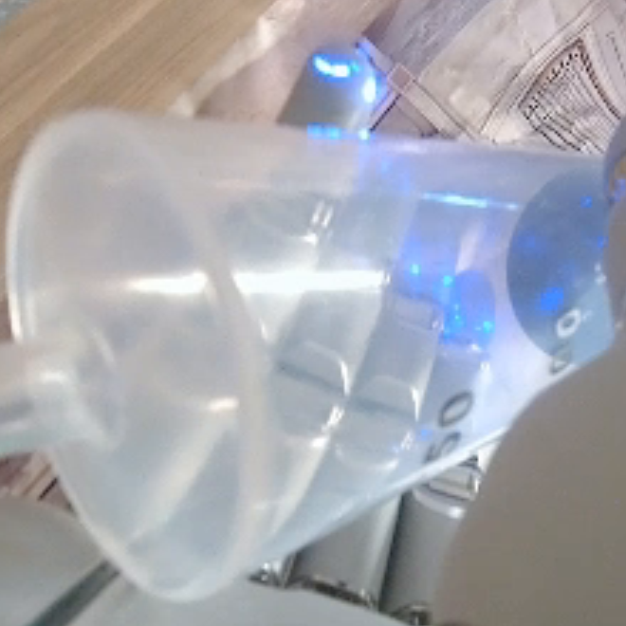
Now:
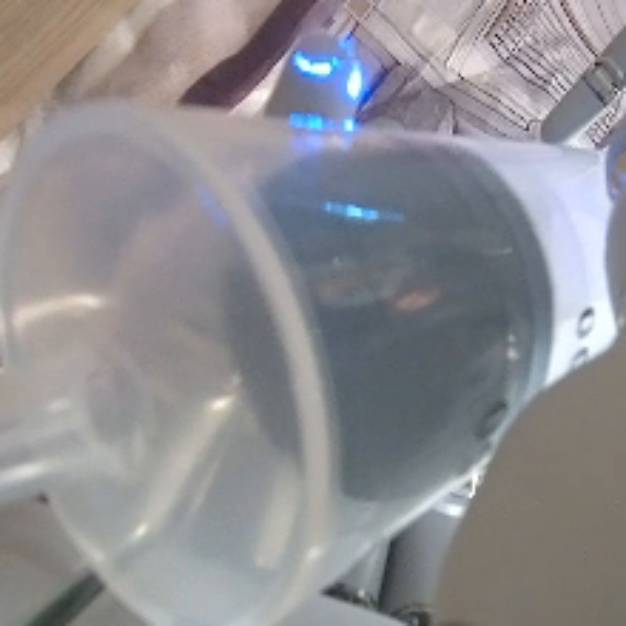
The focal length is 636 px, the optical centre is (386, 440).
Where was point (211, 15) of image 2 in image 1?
[265, 88]
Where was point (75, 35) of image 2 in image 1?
[143, 105]
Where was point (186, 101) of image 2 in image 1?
hidden
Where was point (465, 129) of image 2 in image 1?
hidden
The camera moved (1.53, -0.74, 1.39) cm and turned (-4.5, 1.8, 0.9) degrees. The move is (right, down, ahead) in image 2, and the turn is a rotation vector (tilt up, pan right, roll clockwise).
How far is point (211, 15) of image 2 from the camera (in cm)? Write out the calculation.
Same point in image 1: (265, 88)
Lens distortion: small, but non-square pixels can throw off triangulation
Estimated depth ≈ 58.6 cm
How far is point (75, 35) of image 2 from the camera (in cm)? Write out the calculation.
Same point in image 1: (143, 105)
Lens distortion: small, but non-square pixels can throw off triangulation
Estimated depth ≈ 49.5 cm
